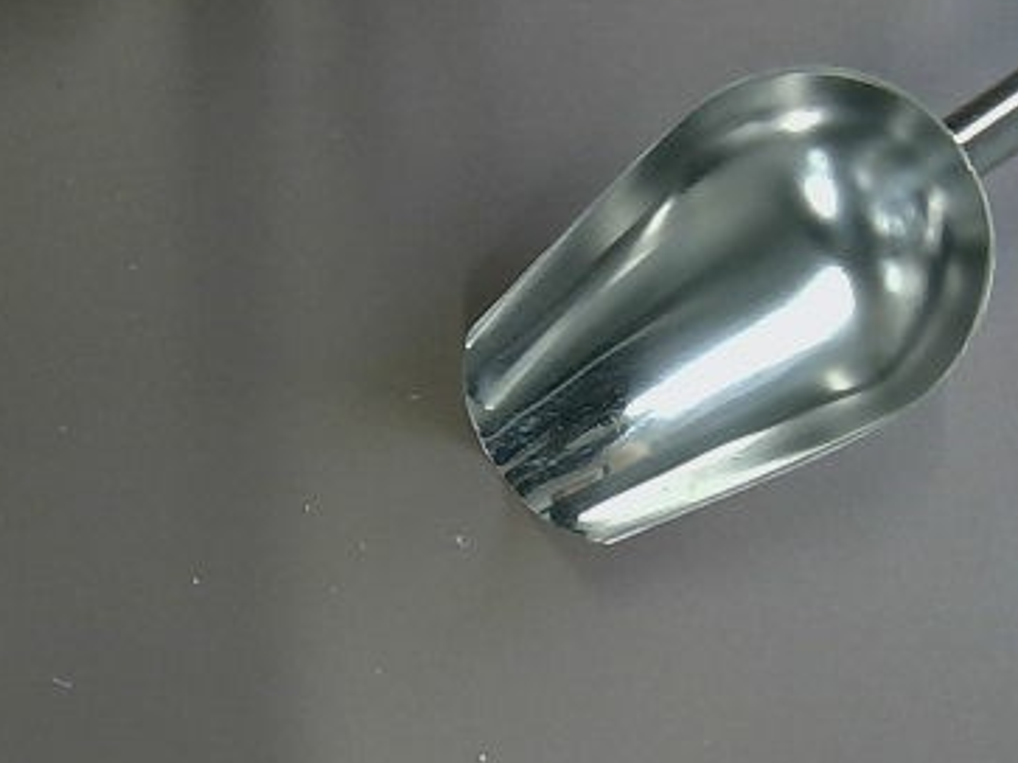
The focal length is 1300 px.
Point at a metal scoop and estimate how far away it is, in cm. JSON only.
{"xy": [778, 279], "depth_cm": 35.2}
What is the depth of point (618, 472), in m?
0.36
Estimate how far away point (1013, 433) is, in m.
0.38
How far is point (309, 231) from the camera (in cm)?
36.9
